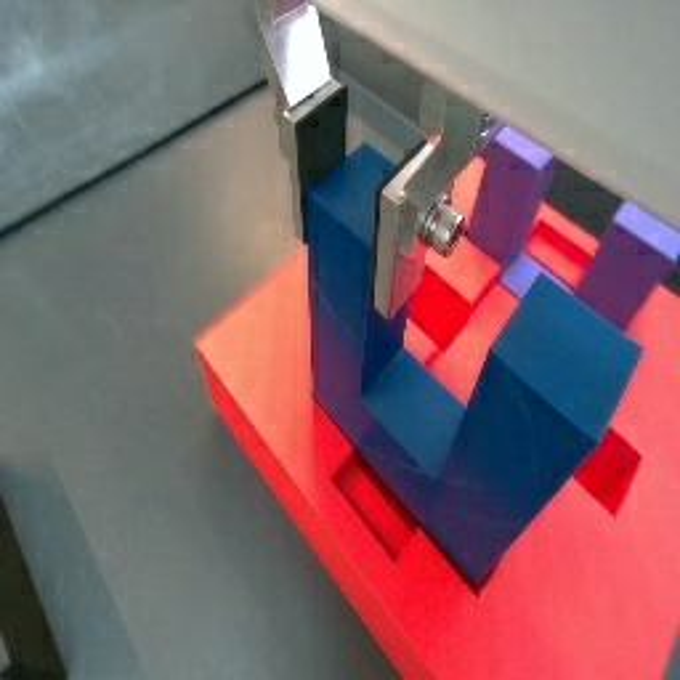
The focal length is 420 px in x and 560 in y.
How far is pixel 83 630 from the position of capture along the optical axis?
21.2 centimetres

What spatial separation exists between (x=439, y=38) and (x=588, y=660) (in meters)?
0.183

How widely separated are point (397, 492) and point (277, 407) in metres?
0.068

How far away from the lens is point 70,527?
0.235 meters

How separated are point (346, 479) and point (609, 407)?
4.99 inches

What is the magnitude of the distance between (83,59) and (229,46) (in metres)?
0.138

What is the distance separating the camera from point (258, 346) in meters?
0.230

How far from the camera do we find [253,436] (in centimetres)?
22.1

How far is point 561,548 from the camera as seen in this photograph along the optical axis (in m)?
0.183

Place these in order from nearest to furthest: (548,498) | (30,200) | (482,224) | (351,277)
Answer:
(548,498) → (351,277) → (482,224) → (30,200)

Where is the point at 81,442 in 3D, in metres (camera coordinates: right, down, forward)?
(-0.159, 0.049, 0.259)

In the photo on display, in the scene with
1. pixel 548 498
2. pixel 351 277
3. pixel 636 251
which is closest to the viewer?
pixel 548 498

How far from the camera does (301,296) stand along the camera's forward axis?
0.247 meters

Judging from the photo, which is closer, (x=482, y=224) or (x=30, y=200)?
(x=482, y=224)

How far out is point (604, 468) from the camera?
225mm

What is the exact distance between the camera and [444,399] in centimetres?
18.2

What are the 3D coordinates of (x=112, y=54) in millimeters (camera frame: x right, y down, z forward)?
(-201, -196, 376)

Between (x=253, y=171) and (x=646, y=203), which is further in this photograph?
(x=253, y=171)

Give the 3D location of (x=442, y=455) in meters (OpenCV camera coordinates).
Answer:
(0.045, 0.035, 0.169)

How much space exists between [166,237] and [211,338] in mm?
146

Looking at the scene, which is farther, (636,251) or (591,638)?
(636,251)

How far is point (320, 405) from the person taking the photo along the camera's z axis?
0.212m

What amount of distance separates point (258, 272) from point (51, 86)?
0.728 ft
